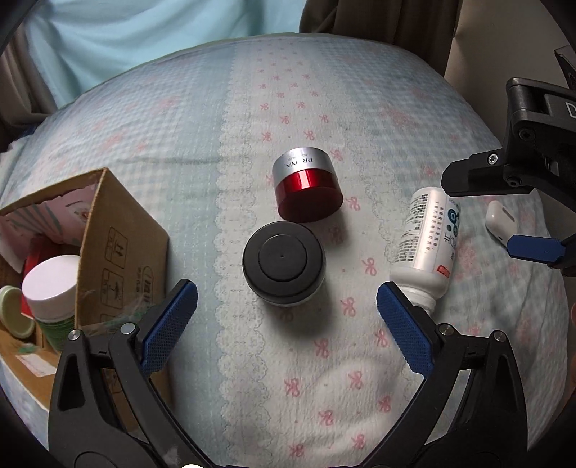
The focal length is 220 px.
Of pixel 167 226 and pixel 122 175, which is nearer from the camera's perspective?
pixel 167 226

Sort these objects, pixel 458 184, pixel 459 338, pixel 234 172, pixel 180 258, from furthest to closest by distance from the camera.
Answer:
pixel 234 172, pixel 180 258, pixel 458 184, pixel 459 338

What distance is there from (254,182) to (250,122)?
0.09m

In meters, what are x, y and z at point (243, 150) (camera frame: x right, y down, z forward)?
(-0.047, -0.076, 0.227)

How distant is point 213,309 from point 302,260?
0.285 ft

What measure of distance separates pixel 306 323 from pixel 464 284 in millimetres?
154

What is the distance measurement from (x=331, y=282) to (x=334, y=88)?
0.909 ft

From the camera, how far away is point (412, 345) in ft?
0.23

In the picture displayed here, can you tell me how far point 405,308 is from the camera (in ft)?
0.27

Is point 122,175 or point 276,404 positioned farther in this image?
point 122,175

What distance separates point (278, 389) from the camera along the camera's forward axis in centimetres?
12.6

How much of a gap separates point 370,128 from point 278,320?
9.23 inches

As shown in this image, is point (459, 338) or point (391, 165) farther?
point (391, 165)

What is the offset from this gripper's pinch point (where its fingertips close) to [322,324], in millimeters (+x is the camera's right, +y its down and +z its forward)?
(26, 42, 21)

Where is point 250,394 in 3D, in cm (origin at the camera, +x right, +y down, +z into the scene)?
(-2.8, 12.8, 12.4)

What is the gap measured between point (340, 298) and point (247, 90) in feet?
0.99

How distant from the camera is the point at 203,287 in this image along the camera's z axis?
165 millimetres

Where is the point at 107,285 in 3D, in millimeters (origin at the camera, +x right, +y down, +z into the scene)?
(-104, 37, 92)

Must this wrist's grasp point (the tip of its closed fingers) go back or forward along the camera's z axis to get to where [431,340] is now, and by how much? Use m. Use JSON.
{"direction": "back", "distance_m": 0.070}

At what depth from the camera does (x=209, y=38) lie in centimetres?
57.8

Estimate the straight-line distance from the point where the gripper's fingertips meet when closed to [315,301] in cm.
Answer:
4.4

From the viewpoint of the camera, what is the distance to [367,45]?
0.39 metres

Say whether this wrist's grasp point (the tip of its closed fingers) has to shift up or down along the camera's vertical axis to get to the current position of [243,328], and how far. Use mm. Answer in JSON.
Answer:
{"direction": "down", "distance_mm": 46}

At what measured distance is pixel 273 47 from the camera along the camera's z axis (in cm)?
37.4

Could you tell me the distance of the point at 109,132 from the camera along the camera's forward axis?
0.879 ft

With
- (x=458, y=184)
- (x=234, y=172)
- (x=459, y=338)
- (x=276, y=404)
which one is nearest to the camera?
(x=459, y=338)

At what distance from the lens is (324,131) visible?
0.24m
